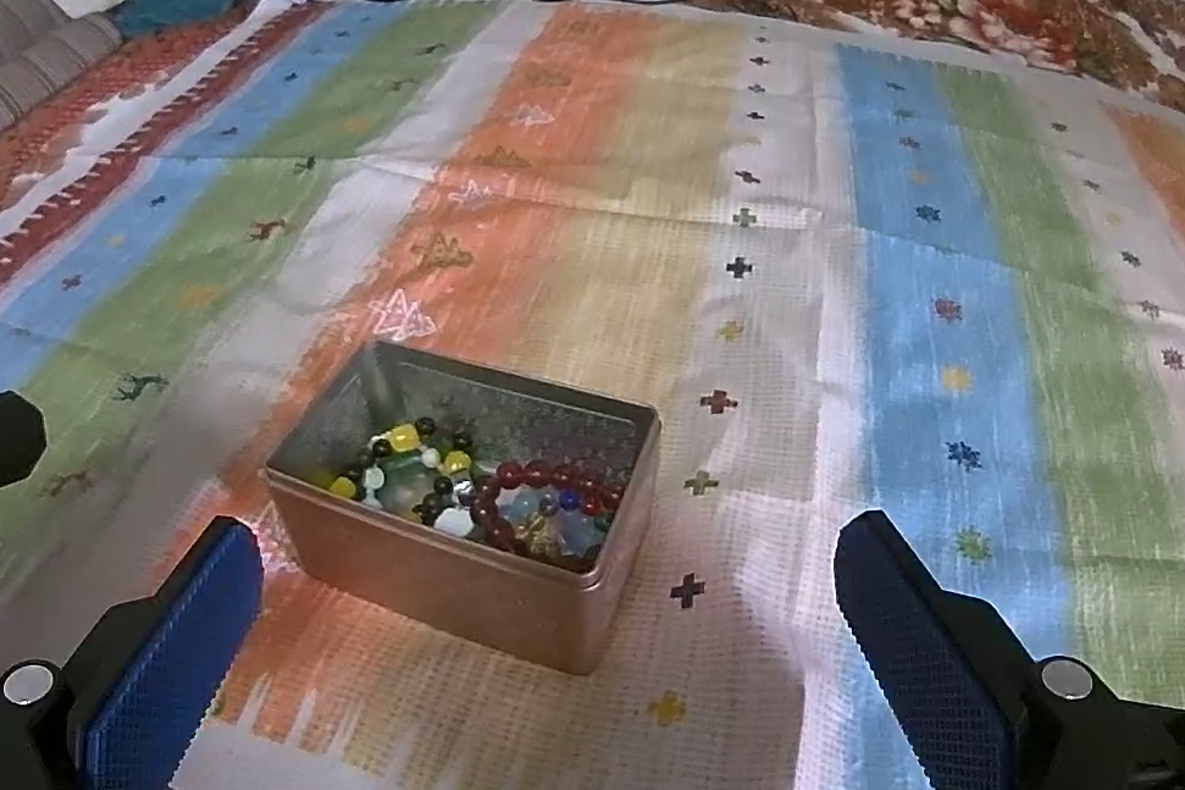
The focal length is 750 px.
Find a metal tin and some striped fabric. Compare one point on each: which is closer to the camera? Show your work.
Metal tin: at (538, 611), depth ≈ 25.6 cm
Striped fabric: at (10, 16), depth ≈ 74.2 cm
Comparison: 25.6 < 74.2
Answer: metal tin
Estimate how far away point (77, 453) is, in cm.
35.4
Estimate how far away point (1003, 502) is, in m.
0.33
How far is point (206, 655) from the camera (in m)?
0.09
